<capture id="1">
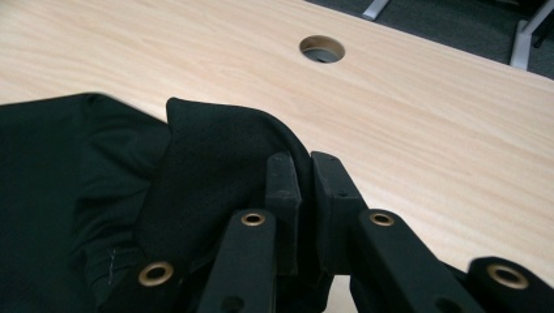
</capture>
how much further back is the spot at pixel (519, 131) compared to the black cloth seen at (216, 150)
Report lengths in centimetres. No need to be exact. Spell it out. Thirteen centimetres.
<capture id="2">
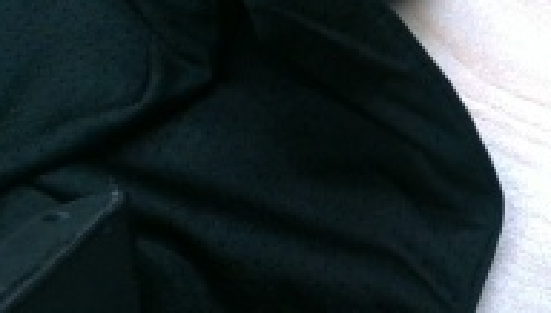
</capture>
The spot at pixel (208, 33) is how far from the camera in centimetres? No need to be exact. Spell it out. Twelve centimetres.
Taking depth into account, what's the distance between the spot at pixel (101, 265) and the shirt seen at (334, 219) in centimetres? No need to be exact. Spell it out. Four centimetres.
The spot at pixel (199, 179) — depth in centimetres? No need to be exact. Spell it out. Eleven centimetres.
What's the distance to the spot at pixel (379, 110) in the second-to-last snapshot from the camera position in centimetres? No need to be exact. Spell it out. Twenty-six centimetres.
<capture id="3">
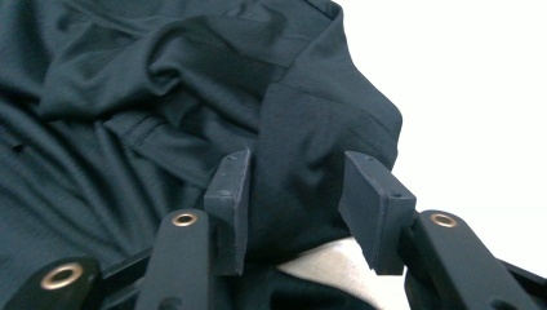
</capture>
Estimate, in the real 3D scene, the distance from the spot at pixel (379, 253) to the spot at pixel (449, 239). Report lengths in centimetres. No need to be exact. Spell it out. Two centimetres.
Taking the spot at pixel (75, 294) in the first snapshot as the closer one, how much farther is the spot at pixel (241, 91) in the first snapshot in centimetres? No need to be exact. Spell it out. Ten centimetres.
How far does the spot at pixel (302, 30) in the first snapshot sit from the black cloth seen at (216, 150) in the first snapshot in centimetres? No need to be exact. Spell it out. Twenty-five centimetres.
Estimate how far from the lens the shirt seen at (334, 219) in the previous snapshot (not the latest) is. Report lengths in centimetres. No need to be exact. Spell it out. Ten centimetres.
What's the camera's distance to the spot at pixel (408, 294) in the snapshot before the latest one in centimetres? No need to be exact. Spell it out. Nine centimetres.
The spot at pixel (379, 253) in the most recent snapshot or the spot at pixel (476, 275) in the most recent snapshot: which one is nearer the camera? The spot at pixel (476, 275) in the most recent snapshot.
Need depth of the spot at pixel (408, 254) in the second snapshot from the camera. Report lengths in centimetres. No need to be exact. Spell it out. Ten centimetres.
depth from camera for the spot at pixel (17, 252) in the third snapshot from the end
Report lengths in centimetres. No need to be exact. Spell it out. Eighteen centimetres.
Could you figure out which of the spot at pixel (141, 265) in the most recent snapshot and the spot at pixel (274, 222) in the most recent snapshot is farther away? The spot at pixel (274, 222) in the most recent snapshot.
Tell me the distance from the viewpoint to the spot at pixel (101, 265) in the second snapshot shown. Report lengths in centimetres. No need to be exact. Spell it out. Eight centimetres.
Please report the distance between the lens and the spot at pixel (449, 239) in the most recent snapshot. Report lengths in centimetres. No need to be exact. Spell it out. Six centimetres.
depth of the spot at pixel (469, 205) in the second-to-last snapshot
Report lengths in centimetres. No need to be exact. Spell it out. Ten centimetres.
